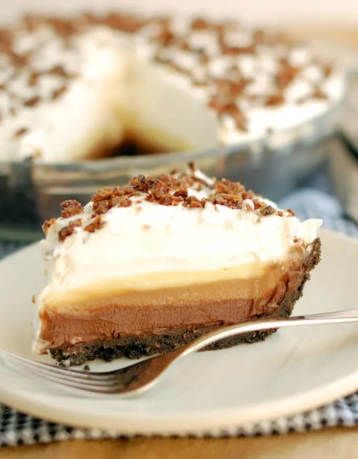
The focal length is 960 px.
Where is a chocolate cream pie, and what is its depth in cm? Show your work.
Location: (168, 267)
Opposite edges: (38, 296), (316, 233)
Size in pixels = √((316 - 38)² + (296 - 233)²) = 285 px
Physical size ≈ 10.5 cm
Depth = focal length · physical size / size in pixels = 960 · 10.5 / 285 = 35.4 cm
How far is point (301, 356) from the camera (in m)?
0.338
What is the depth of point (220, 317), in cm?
36.5
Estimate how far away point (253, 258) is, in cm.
35.6
